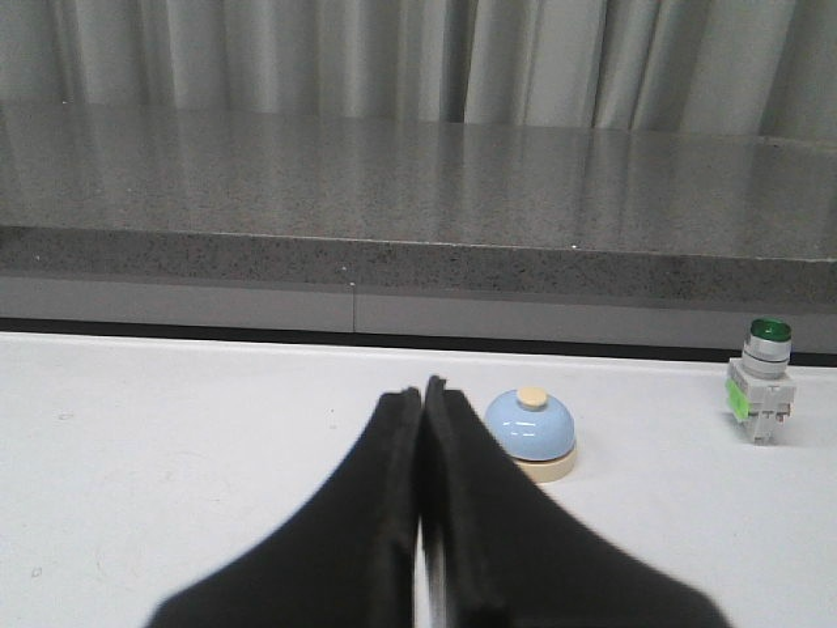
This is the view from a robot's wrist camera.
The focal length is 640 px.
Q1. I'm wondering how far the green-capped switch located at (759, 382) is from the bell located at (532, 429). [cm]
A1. 16

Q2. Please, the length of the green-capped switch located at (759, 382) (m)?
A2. 0.09

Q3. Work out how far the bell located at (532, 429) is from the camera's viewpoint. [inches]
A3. 16

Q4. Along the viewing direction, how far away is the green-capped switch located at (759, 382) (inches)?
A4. 17

